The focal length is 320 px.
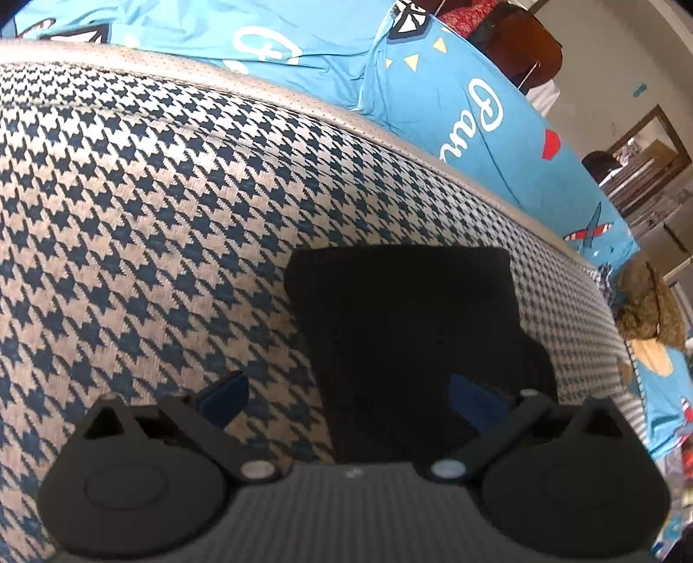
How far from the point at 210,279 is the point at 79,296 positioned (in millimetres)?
84

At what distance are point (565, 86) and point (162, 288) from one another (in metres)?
4.060

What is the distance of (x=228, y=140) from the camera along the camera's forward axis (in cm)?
23.0

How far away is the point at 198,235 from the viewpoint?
18.8cm

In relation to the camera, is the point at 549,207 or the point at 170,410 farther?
the point at 549,207

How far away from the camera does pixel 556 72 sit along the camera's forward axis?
0.786 meters

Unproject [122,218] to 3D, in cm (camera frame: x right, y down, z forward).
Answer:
(-14.7, -5.1, 16.2)

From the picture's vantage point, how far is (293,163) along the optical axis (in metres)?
0.255

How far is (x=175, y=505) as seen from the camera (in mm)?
43

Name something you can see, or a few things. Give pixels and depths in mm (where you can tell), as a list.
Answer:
- black garment [402, 325]
- dark wooden chair [528, 47]: 758 mm
- brown plush toy [645, 312]
- houndstooth cushion [151, 216]: 175 mm

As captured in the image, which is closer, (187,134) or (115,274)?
(115,274)

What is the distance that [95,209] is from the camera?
0.153 m

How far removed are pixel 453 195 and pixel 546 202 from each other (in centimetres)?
28.1

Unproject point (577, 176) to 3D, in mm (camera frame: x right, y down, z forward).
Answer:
(453, -248, 500)

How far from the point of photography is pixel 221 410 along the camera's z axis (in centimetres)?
11.0

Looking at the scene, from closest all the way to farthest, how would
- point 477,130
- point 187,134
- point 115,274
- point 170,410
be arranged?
point 170,410, point 115,274, point 187,134, point 477,130

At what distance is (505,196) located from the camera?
1.616ft

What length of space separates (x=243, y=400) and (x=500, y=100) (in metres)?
0.484
